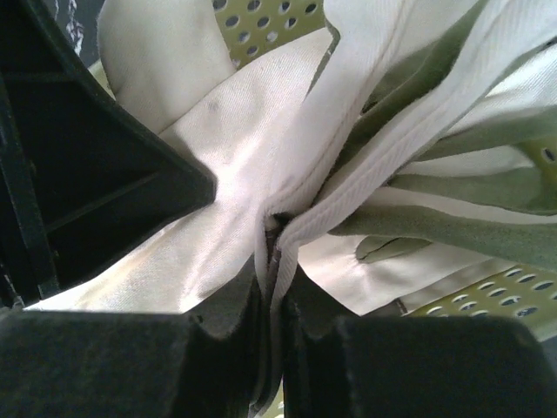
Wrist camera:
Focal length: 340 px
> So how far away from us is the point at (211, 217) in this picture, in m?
0.157 meters
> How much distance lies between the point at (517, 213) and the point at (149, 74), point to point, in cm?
17.2 centimeters
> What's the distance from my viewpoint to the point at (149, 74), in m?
0.145 meters
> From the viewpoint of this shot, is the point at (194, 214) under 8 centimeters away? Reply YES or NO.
NO
